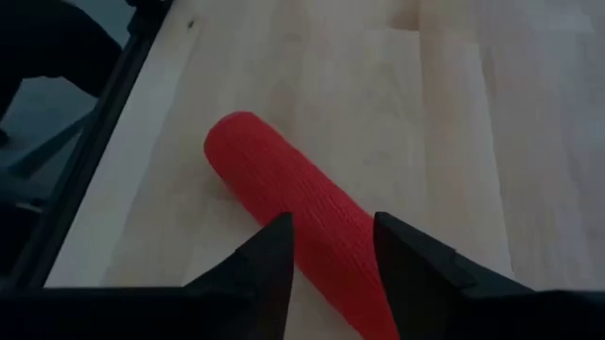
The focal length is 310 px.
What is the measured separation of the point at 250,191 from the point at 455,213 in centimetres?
11.6

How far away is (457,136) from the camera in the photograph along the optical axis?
19.7 cm

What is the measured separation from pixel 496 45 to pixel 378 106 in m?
0.109

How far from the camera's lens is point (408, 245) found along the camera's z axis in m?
0.077

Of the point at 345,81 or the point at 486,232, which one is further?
the point at 345,81

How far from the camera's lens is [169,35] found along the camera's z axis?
241mm

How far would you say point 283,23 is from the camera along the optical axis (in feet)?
0.799

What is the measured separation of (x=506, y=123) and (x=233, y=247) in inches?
7.45

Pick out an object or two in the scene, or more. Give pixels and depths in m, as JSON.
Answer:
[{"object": "red roll", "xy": [285, 190], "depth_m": 0.143}]

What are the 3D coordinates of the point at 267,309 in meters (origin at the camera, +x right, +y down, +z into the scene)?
(-0.008, 0.029, 0.064)

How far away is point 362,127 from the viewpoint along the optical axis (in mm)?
201

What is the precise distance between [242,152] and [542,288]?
16.9 centimetres

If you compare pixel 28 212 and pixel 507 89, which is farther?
pixel 507 89

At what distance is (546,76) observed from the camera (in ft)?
0.705

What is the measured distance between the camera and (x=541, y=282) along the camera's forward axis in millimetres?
158

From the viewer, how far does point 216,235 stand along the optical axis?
17.3 centimetres

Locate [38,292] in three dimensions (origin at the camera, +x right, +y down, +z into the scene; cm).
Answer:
(-3.0, 1.4, 3.5)

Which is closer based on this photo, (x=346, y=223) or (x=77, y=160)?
(x=346, y=223)
